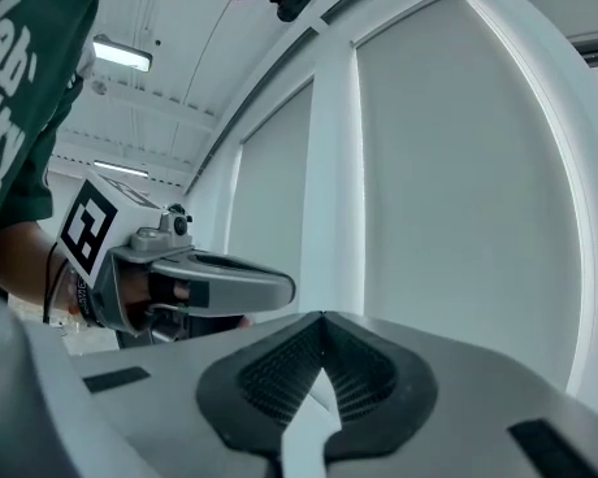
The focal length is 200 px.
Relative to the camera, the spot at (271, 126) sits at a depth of 1.63 meters.
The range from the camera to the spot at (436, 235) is 0.57 meters.
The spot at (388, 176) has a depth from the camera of 0.73 meters.
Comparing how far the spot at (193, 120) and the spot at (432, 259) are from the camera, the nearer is the spot at (432, 259).
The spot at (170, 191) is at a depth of 4.41 meters.
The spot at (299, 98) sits 1.31 meters from the camera.
